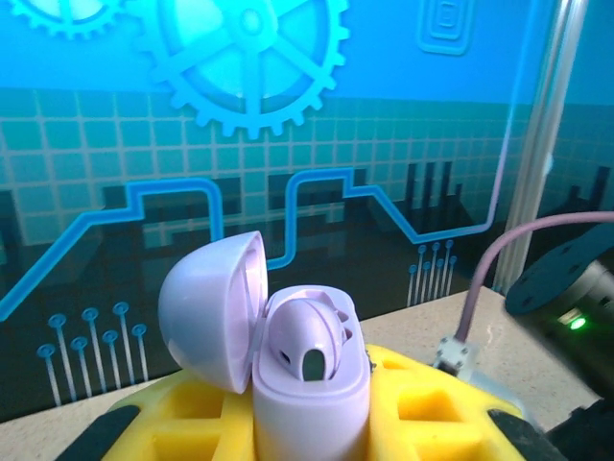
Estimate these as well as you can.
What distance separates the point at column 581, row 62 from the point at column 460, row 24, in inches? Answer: 10.6
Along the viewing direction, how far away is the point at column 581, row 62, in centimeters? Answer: 69.0
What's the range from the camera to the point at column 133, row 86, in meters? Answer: 0.435
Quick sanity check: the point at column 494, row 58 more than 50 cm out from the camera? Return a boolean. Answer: true
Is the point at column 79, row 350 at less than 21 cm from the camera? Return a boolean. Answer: false
